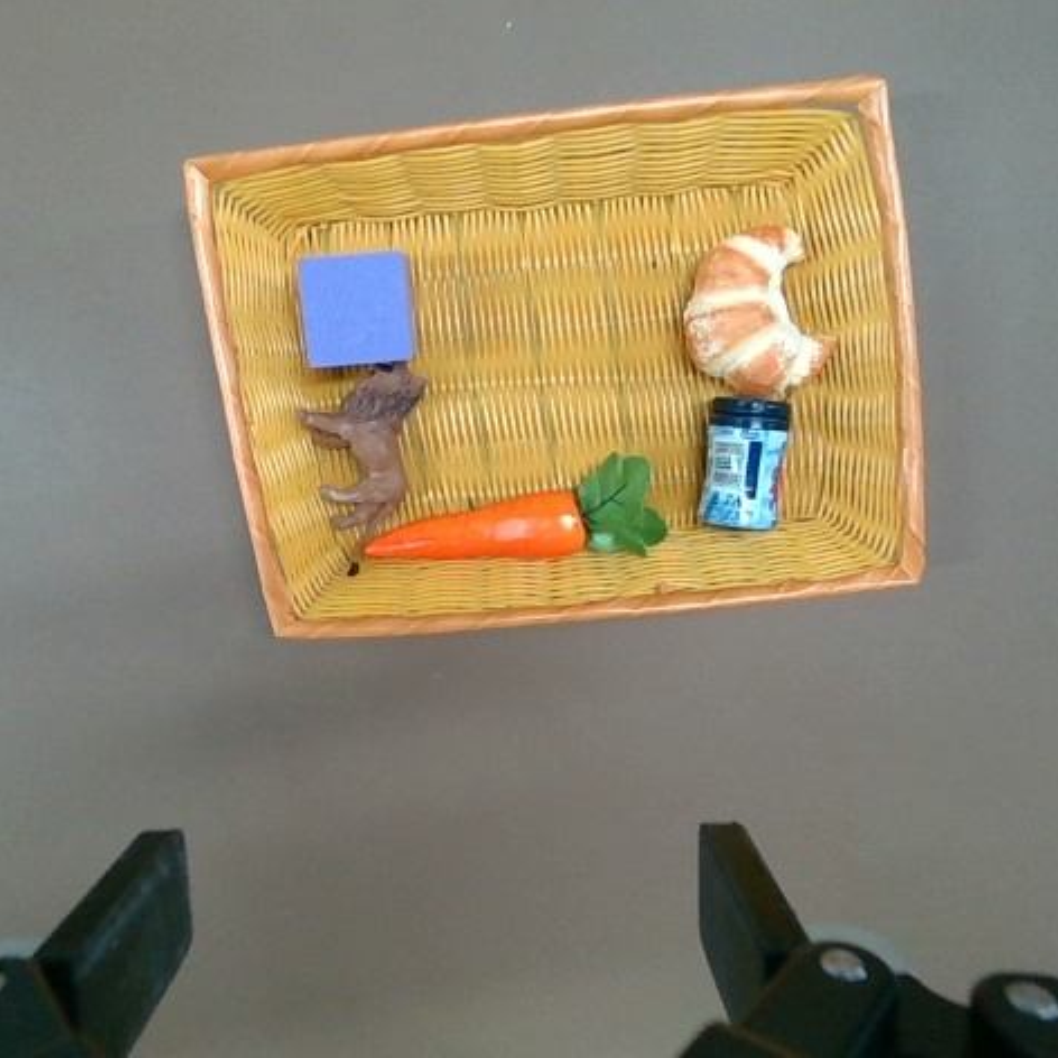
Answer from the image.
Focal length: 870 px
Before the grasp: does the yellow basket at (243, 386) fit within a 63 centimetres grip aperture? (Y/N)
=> Y
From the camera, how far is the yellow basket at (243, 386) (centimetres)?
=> roughly 50.3 centimetres
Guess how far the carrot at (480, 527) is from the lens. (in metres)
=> roughly 0.546 metres
